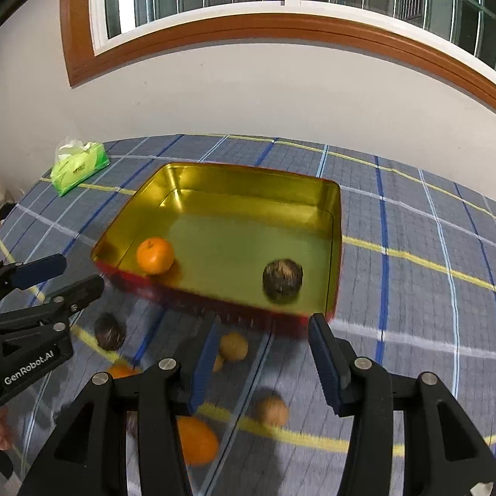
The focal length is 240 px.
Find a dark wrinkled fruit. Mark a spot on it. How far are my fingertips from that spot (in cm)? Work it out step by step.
Where the fingertips would meet: at (265, 323), depth ≈ 12.9 cm
Dark wrinkled fruit: at (283, 276), depth ≈ 20.9 cm
Ahead = object depth - fingertip depth = 20.9 - 12.9 = 8.0 cm
Right of the fingertips ≈ 1.7 cm
Down from the fingertips ≈ -2.1 cm
Straight-line distance = √(ahead² + right² + down²) = √(8.0² + 1.7² + (-2.1)²) = 8.4 cm
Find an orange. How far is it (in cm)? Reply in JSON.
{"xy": [154, 253], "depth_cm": 21.6}
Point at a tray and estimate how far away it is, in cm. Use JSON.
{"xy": [228, 221], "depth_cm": 28.7}
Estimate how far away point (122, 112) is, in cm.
55.5
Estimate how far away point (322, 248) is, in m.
0.263
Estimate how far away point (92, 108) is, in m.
0.543
